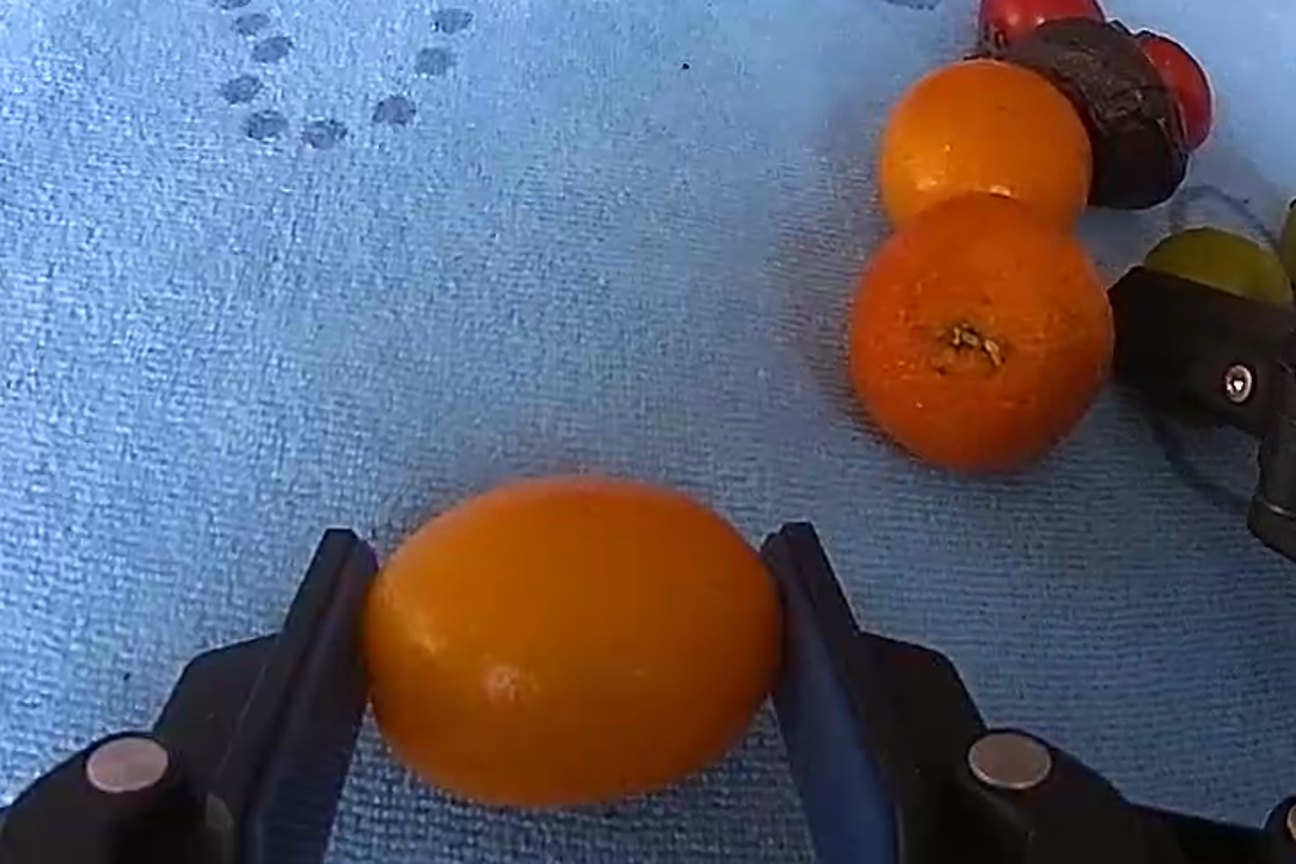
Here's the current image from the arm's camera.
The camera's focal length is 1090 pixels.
the blue cloth @ column 220, row 101/the oval orange fruit @ column 574, row 638 closer to camera:
The oval orange fruit.
the oval orange fruit @ column 574, row 638 span across:
41mm.
